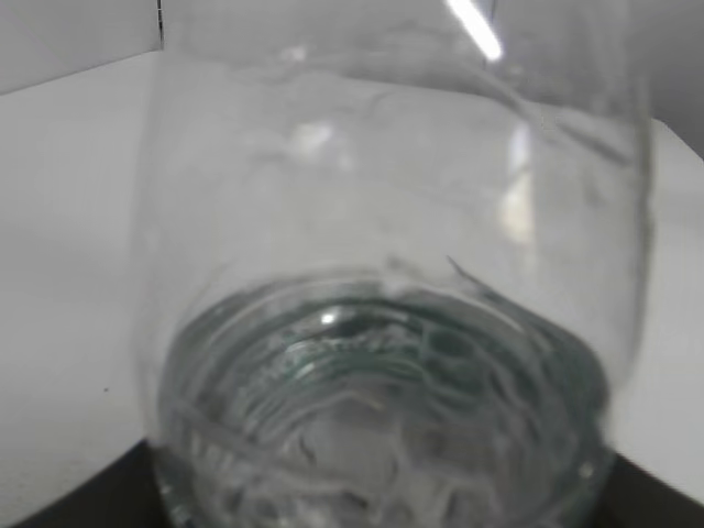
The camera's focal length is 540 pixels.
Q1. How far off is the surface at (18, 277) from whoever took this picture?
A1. 21.8 cm

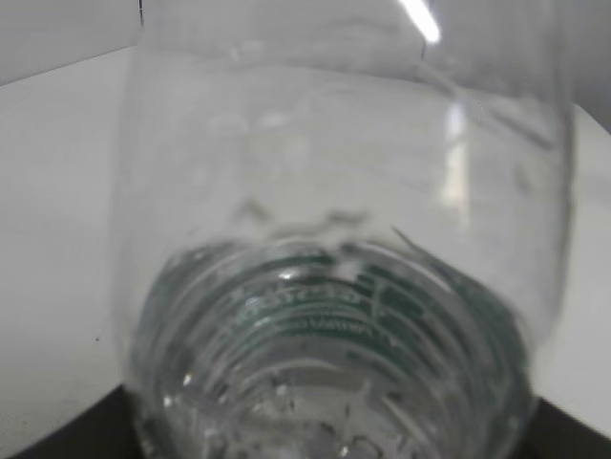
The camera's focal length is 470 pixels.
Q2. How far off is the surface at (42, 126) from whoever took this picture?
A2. 37.2 cm

